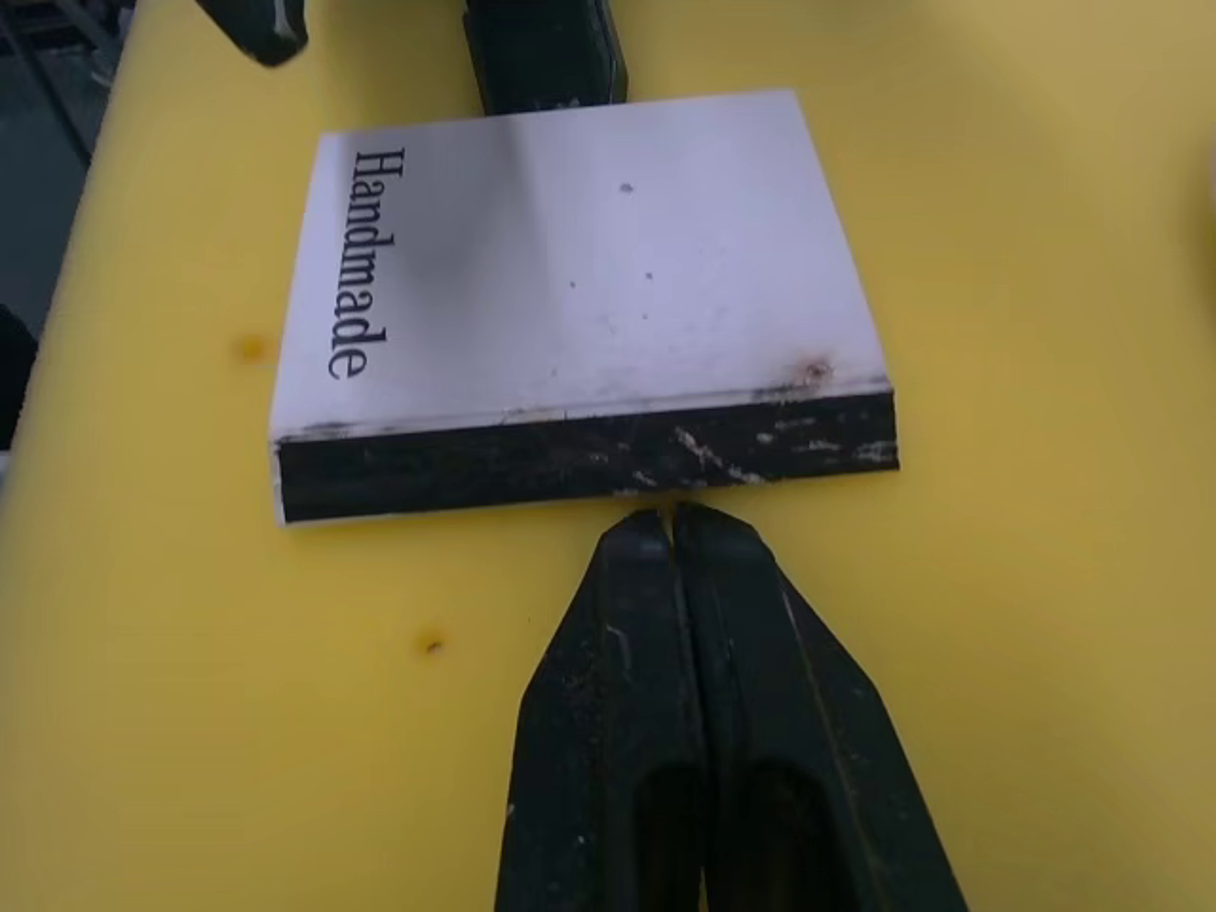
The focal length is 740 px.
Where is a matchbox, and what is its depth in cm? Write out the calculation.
Position in the image: (578, 266)
Endpoints: (283, 330), (860, 278)
Size in pixels = √((860 - 283)² + (330 - 278)²) = 579 px
Physical size ≈ 8.4 cm
Depth = focal length · physical size / size in pixels = 740 · 8.4 / 579 = 10.7 cm
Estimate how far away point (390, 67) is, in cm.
15.2
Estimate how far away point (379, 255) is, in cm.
11.1
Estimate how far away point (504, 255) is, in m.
0.109
